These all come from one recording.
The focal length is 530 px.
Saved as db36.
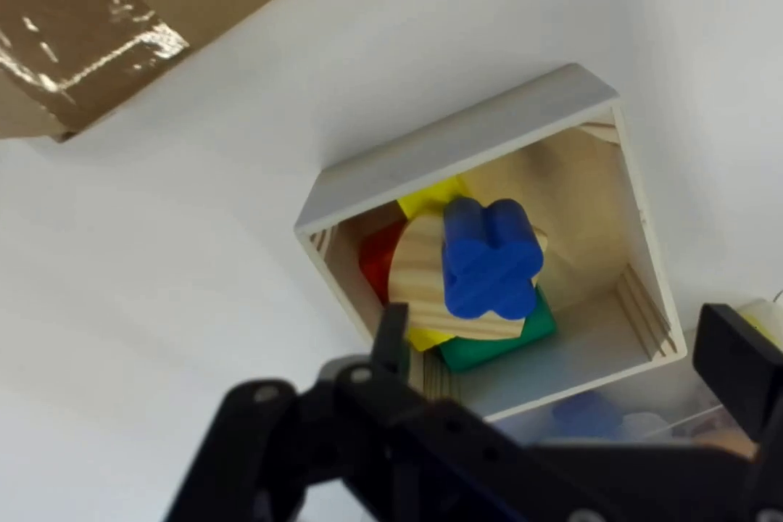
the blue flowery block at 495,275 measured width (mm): 39
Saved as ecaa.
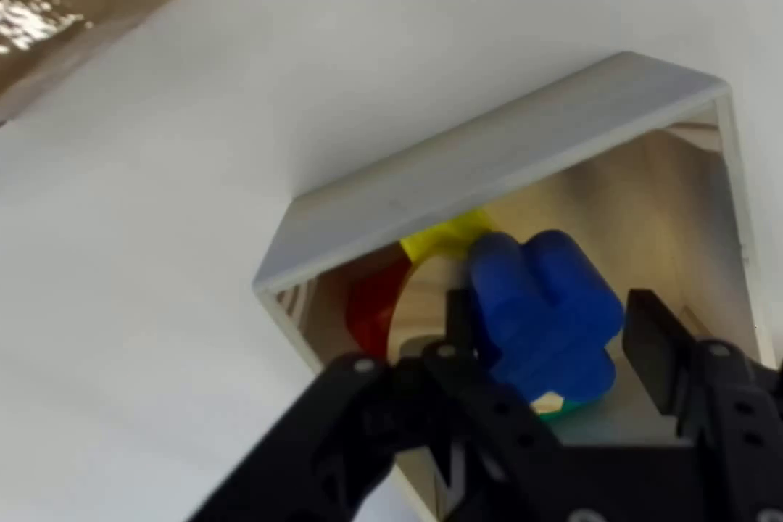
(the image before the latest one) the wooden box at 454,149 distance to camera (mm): 212
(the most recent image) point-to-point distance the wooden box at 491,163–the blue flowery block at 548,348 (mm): 53
